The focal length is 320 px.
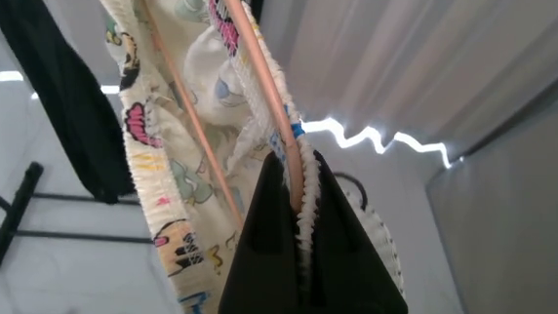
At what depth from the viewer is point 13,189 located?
3.567 feet

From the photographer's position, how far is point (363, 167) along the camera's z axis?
5.018 ft

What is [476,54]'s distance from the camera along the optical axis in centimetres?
122.7

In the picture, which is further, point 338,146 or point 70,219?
point 338,146

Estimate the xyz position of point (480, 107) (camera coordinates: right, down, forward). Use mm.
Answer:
(886, -217, 1424)

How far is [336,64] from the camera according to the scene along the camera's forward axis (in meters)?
1.309

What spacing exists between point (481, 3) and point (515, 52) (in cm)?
27.5

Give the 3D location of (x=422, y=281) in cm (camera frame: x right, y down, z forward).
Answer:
(56.8, 49.2, 125.7)

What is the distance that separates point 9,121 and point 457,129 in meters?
1.981

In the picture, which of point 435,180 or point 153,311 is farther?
point 435,180

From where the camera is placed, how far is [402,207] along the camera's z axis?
1.444 m

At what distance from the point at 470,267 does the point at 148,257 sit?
3.979 ft

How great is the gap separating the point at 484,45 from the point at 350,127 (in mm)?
631

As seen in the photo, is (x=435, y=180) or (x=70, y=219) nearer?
(x=70, y=219)

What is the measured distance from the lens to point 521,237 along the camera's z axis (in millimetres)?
1096

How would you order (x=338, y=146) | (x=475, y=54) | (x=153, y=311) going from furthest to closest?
(x=338, y=146) → (x=475, y=54) → (x=153, y=311)

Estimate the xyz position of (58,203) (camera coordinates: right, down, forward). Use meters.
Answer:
(-0.807, 0.169, 1.101)

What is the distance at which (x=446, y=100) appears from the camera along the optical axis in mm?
1427

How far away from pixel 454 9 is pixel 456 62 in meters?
0.240

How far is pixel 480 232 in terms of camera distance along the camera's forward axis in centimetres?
123.1

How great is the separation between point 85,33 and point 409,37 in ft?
4.008

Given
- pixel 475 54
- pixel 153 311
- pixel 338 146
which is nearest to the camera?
pixel 153 311

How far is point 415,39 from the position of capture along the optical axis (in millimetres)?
1191
